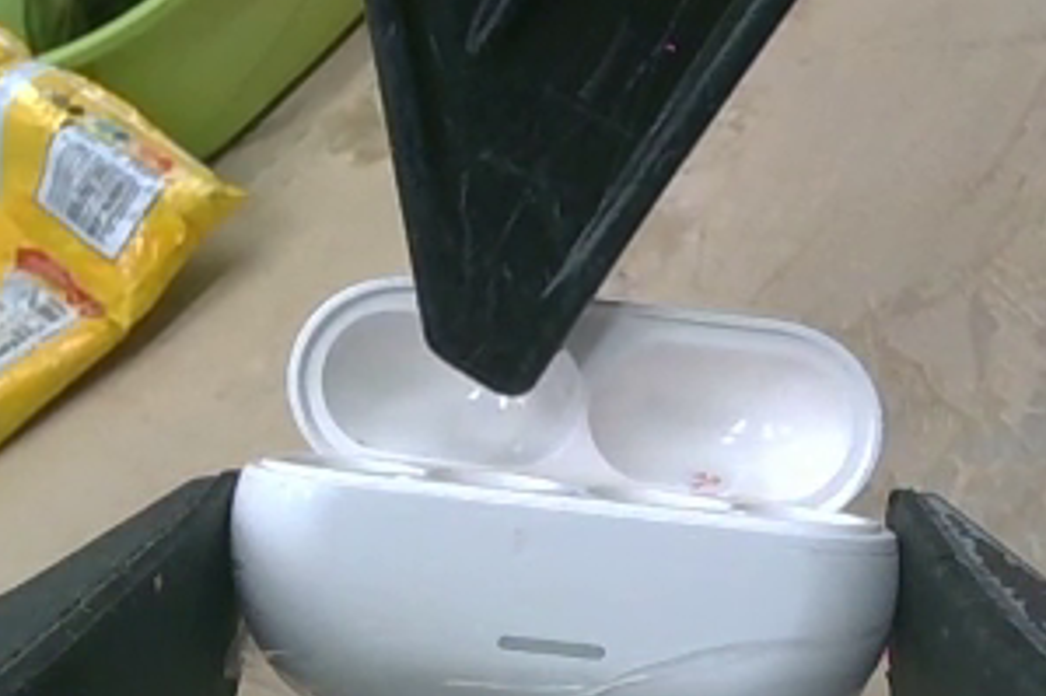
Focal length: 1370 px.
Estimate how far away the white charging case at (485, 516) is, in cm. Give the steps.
Physical span ≈ 6.3 cm
Opposite edges: (239, 491), (893, 560)
Span in the image = √((893 - 239)² + (560 - 491)²) = 658 px
Distance = focal length · physical span / span in the image = 1370 · 6.3 / 658 = 13.1 cm
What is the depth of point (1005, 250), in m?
0.39
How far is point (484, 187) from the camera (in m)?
0.14
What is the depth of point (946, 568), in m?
0.12
